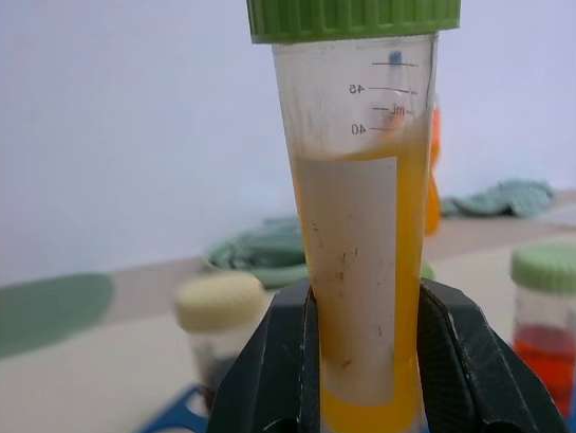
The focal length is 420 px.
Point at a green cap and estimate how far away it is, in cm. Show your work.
Position in the image: (278, 21)
Endpoints: (249, 21), (458, 21)
Apparent span = 458 − 249 = 209 px
True span ≈ 3.4 cm
Depth = focal length × true span / apparent span = 420 × 3.4 / 209 = 6.8 cm
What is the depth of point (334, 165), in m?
0.072
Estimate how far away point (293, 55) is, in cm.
6.7
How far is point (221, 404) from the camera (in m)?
0.062
